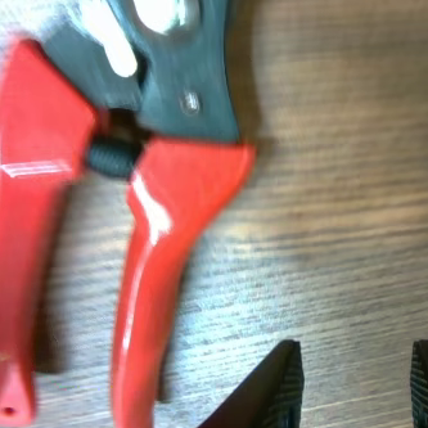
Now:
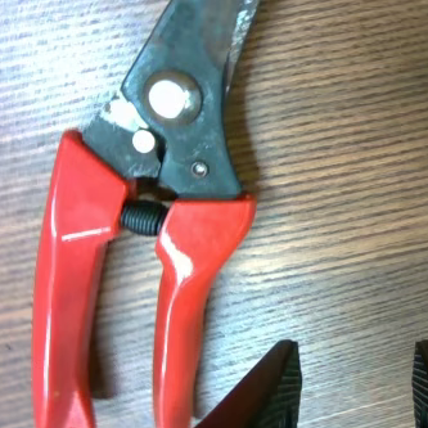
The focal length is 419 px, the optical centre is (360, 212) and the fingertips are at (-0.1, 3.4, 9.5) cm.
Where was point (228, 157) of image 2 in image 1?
[227, 92]
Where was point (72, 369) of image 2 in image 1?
[12, 338]
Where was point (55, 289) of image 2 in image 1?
out of view
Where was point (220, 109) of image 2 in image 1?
[222, 29]
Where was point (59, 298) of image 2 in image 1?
out of view
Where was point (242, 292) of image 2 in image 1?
[227, 261]
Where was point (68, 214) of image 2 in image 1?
[17, 143]
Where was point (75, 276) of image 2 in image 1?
[20, 223]
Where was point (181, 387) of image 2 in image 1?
[146, 367]
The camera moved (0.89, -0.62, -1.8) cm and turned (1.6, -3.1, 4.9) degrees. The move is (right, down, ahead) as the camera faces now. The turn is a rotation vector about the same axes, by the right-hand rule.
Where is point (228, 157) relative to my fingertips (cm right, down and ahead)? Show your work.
In image 1: (227, 92)
Lens distortion: small
With the camera's turn undone = (227, 92) rotated by (-1.6, 3.1, -4.9) degrees = (243, 117)
Disparity in y = 117 - 157 = -40 px
Pixels from centre = 117 - 212 = -95 px
Depth = (focal length * move down - pixels from centre * move ahead) / disparity = (419 * (-0.62) - (-95) * (-1.8)) / (-40) = (-259.78 - 171) / (-40) = -430.78 / (-40) = 10.8 cm
Right of the camera = (x - centre x) * depth / focal length = (228 - 360) * 10.8 / 419 = -3.4 cm
Down from the camera = (y - centre y) * depth / focal length = (157 - 212) * 10.8 / 419 = -1.4 cm
From the fingertips = (right, down, depth) - fingertips = (-3.4, -1.4, 10.8) - (-0.1, 3.4, 9.5) = (-3.3, -4.8, 1.3) cm
Between the fingers? no
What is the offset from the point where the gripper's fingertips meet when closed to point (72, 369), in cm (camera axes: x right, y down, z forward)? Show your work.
In image 1: (12, 338)
Lens distortion: small
With the camera's turn undone = (12, 338) rotated by (-1.6, 3.1, -4.9) degrees = (58, 373)
Disparity in x = 58 - 72 = -14 px
Pixels from centre = 58 - 360 = -302 px
Depth = (focal length * move right - pixels from centre * move ahead) / disparity = (419 * 0.89 - (-302) * (-1.8)) / (-14) = (372.91 - 543.6) / (-14) = -170.69 / (-14) = 12.2 cm
Right of the camera: about -8.5 cm
Down from the camera: about 4.7 cm
From the fingertips = (right, down, depth) - fingertips = (-8.5, 4.7, 12.2) - (-0.1, 3.4, 9.5) = (-8.4, 1.3, 2.7) cm
Between the fingers? no
